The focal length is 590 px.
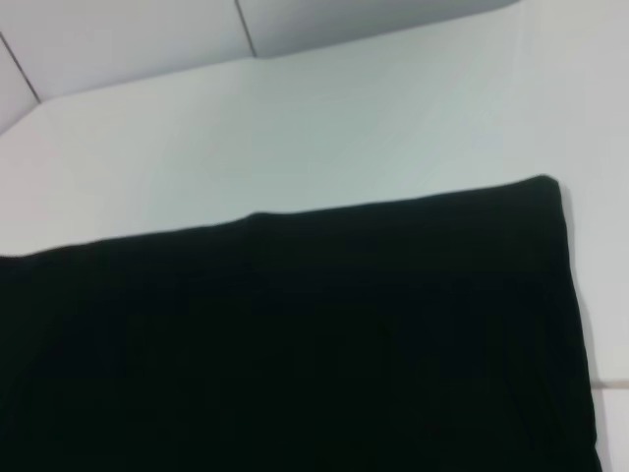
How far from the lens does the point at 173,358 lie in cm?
40.9

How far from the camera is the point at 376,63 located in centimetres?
75.4

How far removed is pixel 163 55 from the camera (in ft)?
3.133

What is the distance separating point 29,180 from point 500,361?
2.168 feet

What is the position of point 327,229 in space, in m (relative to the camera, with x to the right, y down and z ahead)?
(0.006, -0.007, 0.477)

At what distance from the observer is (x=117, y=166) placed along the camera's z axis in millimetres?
722

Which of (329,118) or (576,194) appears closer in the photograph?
(576,194)

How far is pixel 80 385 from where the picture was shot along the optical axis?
0.415 m

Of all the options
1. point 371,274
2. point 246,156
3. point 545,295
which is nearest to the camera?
point 545,295

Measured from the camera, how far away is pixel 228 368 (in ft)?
1.265

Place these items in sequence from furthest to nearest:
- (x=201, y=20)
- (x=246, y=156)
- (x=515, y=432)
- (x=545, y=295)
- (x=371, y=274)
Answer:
(x=201, y=20), (x=246, y=156), (x=371, y=274), (x=545, y=295), (x=515, y=432)

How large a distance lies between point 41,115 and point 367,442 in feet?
2.930

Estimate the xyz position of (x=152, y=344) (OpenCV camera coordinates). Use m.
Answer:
(-0.120, 0.076, 0.427)

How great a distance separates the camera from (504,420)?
29.9cm

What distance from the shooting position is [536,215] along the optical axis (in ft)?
1.361

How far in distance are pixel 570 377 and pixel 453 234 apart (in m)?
0.140

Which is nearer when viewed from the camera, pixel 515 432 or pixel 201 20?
pixel 515 432

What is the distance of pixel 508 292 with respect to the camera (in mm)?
366

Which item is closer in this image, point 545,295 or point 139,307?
point 545,295

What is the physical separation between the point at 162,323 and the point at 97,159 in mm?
391

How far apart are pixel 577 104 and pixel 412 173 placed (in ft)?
0.520

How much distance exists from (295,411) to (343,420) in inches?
1.20

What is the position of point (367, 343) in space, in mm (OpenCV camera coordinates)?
(29, 65, 367)
